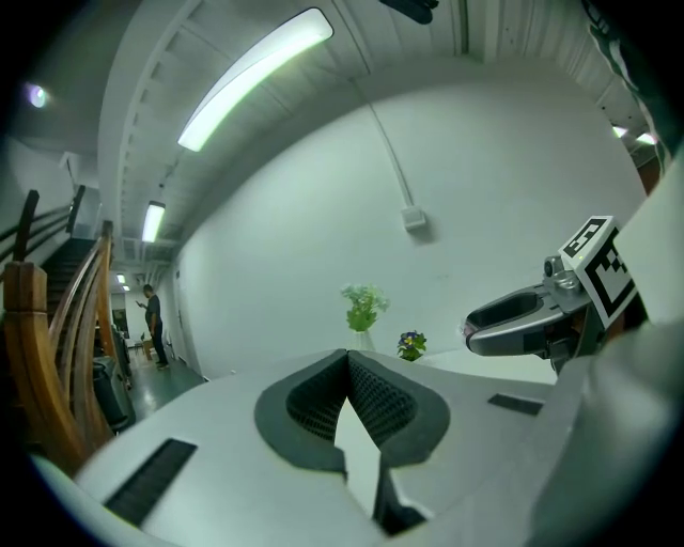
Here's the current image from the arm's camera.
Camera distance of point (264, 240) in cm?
104.6
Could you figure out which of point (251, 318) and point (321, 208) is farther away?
point (251, 318)
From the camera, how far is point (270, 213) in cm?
103.3
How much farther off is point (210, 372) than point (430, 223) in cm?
91.9
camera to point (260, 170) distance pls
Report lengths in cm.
113.0
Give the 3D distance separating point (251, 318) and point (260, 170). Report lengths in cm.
119.7
